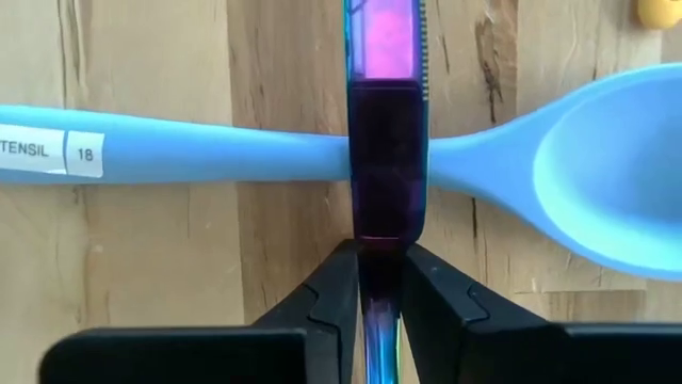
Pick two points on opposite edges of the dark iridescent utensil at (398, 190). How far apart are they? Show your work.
Physical size ≈ 1.9 cm
Opposite edges: (352, 192), (426, 190)
Apparent size = √((426 − 352)² + (192 − 190)²) = 74 px
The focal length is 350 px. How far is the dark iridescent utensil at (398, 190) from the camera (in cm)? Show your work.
Depth = focal length × physical size / apparent size = 350 × 1.9 / 74 = 9.0 cm
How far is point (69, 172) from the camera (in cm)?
9.2
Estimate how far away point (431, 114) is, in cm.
10.5
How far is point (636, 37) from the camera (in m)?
0.10
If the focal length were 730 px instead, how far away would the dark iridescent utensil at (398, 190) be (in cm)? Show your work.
Depth = focal length × physical size / apparent size = 730 × 1.9 / 74 = 18.7 cm
